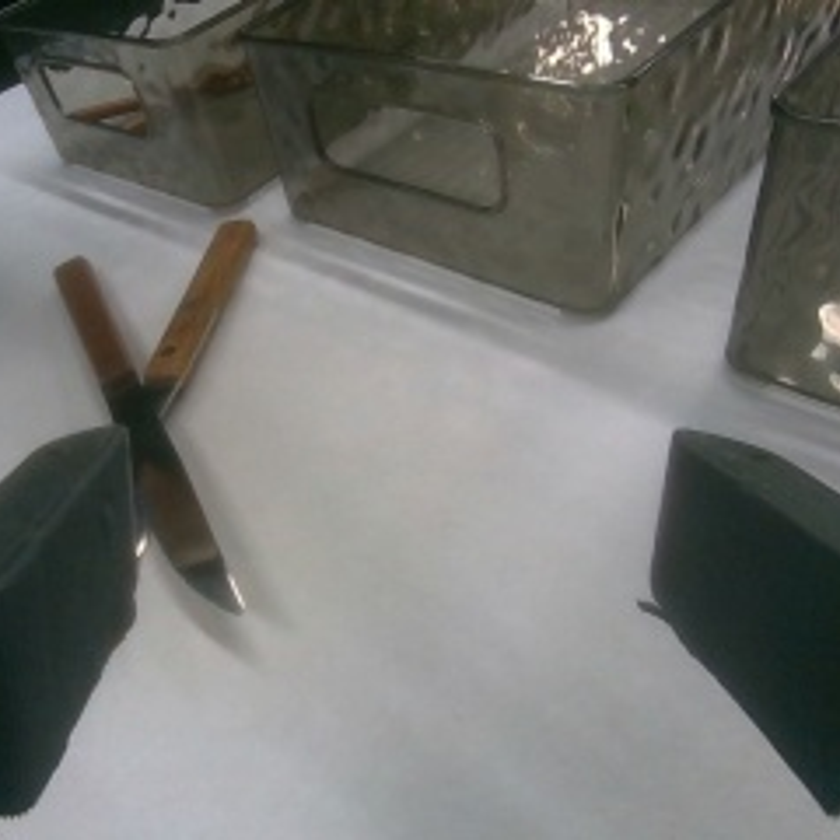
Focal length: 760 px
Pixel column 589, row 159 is six centimetres above the table.
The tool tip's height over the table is eight centimetres.
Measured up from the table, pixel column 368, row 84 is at seven centimetres.
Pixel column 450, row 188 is three centimetres above the table.
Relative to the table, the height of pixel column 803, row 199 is six centimetres.
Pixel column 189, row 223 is zero centimetres above the table.
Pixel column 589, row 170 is five centimetres above the table.
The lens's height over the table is seventeen centimetres.
